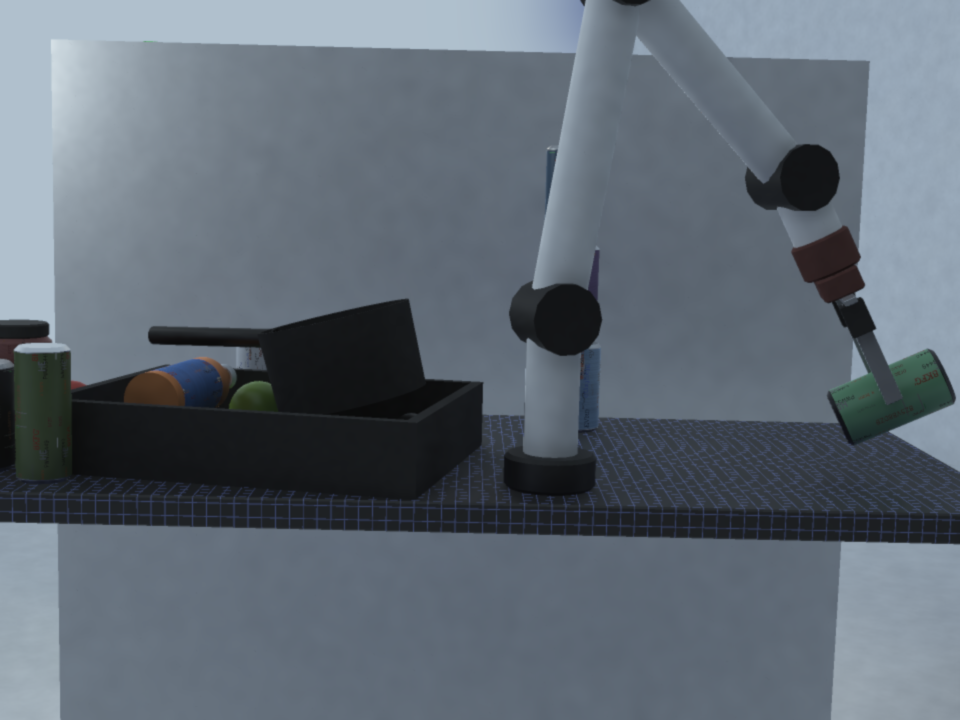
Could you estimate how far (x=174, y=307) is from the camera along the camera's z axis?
1.94 metres

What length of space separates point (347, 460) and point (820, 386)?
916mm

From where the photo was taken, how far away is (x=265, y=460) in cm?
131.0

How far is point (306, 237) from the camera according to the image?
6.326 ft

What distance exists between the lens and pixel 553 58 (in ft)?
6.23

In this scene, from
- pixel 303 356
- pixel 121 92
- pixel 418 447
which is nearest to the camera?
pixel 418 447

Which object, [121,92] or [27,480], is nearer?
[27,480]

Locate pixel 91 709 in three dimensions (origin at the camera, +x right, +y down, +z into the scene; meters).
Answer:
(-0.583, 0.525, 2.012)

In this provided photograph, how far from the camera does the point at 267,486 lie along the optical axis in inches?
51.70

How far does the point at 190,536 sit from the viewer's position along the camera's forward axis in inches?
77.98

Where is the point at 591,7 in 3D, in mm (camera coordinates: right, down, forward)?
(108, -342, 1299)

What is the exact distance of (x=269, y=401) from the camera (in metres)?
1.53

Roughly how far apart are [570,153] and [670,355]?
2.309 feet

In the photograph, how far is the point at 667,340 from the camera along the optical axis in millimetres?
1950

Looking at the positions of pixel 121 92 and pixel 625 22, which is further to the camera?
pixel 121 92

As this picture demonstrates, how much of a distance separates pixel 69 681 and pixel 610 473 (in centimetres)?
101.5

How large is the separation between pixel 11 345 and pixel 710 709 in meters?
1.17
